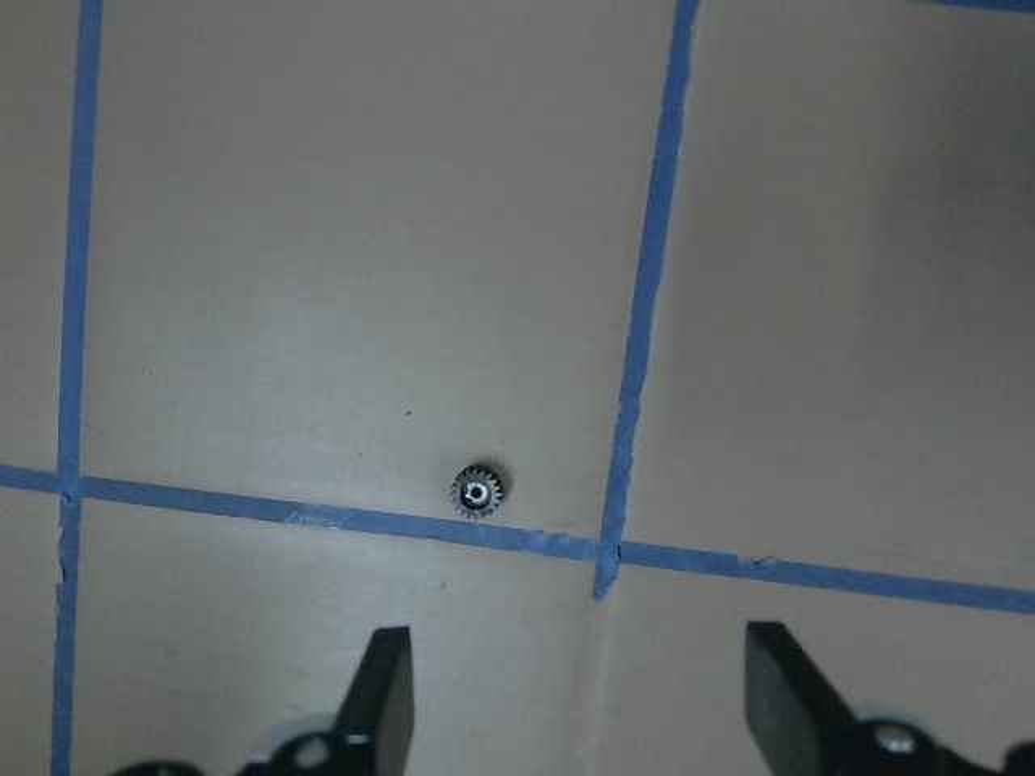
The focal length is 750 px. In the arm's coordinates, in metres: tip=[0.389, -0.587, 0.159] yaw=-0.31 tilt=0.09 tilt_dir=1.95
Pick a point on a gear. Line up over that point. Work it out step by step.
Gear: pixel (476, 492)
Where the gripper would land: (573, 509)
Error right in the picture ≈ -0.042 m
Error up in the picture ≈ 0.009 m
Picture right, in the arm's axes = (cos(yaw), sin(yaw)) = (cos(-0.31), sin(-0.31)) = (0.952, -0.305)
Picture up, in the arm's axes = (-sin(yaw), cos(yaw)) = (0.305, 0.952)
Move = error right * picture right + error up * picture up = -0.042 * (0.952, -0.305) + 0.009 * (0.305, 0.952) = (-0.037, 0.021) m
Target = tip + move = (0.389, -0.587) + (-0.037, 0.021) = (0.352, -0.566) m
Distance to move = sqrt((-0.037)^2 + 0.021^2) = 0.043 m
Lined up to begin with (within 0.02 m)? 0.043 >= 0.02, so no
